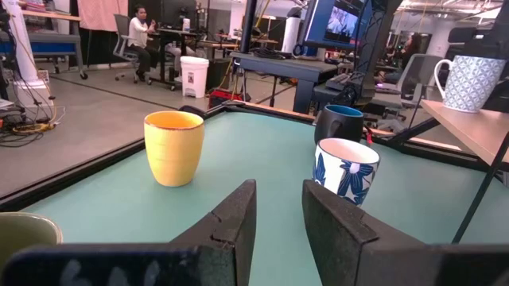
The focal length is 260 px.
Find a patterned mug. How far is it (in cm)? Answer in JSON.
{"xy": [473, 82], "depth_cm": 49.3}
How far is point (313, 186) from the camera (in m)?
0.097
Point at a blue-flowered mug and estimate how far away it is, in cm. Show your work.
Position in the image: (346, 168)
Edge pixels: (315, 157), (372, 180)
Span in pixels = √((372 − 315)² + (180 − 157)²) = 61 px
Physical span ≈ 7.6 cm
Depth = focal length × physical span / span in pixels = 260 × 7.6 / 61 = 32.4 cm
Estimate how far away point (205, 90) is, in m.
3.739
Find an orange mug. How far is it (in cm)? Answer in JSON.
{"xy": [173, 147], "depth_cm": 36.9}
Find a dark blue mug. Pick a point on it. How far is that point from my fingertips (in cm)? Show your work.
Where the fingertips would meet: at (280, 190), depth ≈ 11.0 cm
Dark blue mug: at (339, 122), depth ≈ 46.3 cm
Forward = object depth − fingertip depth = 46.3 − 11.0 = 35.3 cm
Right of the fingertips ≈ 14.0 cm
Down from the fingertips ≈ -6.0 cm
Distance = √(forward² + right² + down²) = √(35.3² + 14.0² + (-6.0)²) = 38.4 cm
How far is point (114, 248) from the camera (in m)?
0.035
